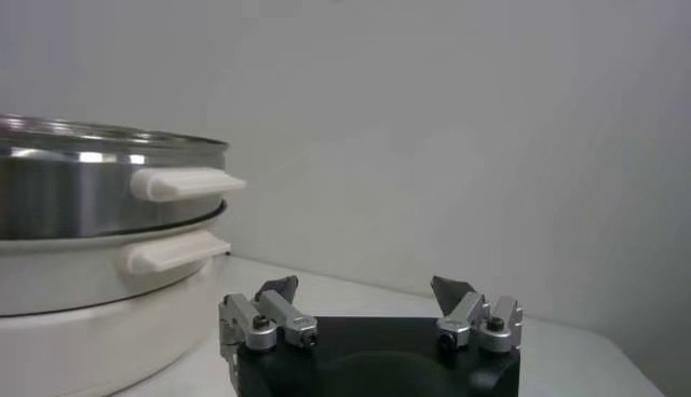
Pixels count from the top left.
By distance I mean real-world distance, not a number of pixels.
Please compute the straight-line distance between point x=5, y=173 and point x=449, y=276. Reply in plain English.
54.5 cm
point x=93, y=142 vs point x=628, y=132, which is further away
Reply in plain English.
point x=628, y=132
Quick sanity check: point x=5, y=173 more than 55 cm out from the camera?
No.
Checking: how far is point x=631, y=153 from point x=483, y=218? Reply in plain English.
Somewhere around 21.9 cm.
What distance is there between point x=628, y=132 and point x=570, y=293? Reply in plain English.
About 25.0 cm, straight-line.
